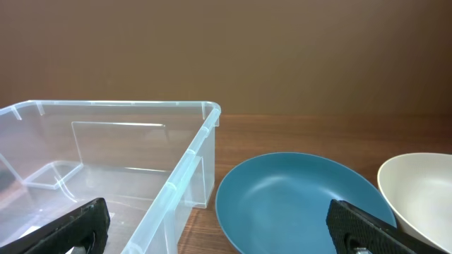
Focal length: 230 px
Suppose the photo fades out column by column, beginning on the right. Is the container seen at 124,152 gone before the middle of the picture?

no

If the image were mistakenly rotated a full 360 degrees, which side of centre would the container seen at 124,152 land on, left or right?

left

